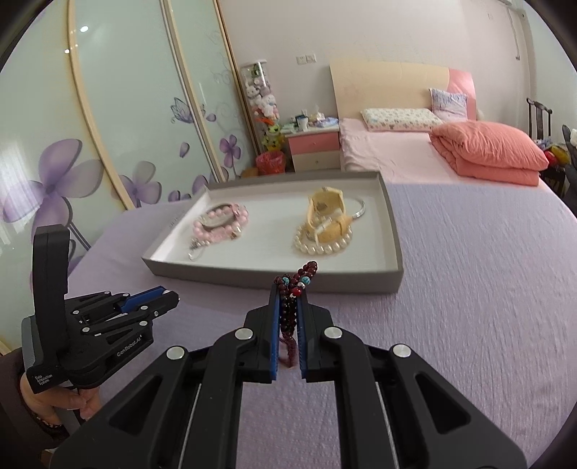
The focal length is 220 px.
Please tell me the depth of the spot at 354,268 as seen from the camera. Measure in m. 0.229 m.
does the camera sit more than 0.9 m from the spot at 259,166 Yes.
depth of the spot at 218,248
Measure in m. 0.303 m.
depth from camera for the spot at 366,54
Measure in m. 1.427 m.
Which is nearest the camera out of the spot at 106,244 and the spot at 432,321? The spot at 432,321.
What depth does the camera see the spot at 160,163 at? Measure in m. 1.016 m.
